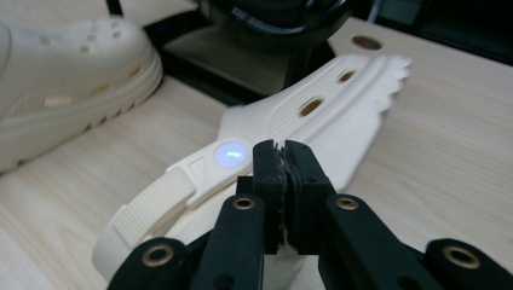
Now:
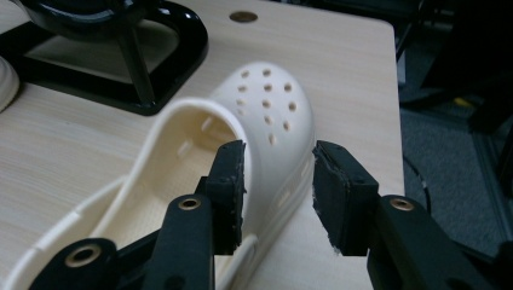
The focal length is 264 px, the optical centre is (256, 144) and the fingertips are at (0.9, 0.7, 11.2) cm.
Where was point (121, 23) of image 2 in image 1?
[306, 40]
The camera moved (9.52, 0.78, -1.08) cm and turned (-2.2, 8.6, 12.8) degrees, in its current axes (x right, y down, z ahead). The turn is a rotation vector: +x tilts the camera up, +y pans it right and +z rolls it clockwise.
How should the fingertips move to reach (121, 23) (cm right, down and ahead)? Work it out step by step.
Match in image 1: (306, 40)
Lens distortion: small
Corrected for the turn = (306, 40) rotated by (2.2, -8.6, -12.8) degrees = (241, 25)
Disparity in x = 241 - 121 = 120 px
Pixels from centre = 241 - 256 = -15 px
Depth = (focal length * move right - pixels from centre * move ahead) / disparity = (264 * 9.52 - (-15) * (-1.08)) / 120 = (2513.28 - 16.2) / 120 = 2497.08 / 120 = 20.8 cm
Right of the camera ≈ -10.7 cm
Down from the camera ≈ -9.7 cm
From the fingertips = (right, down, depth) - fingertips = (-10.7, -9.7, 20.8) - (0.9, 0.7, 11.2) = (-11.6, -10.4, 9.6) cm
Between the fingers? no
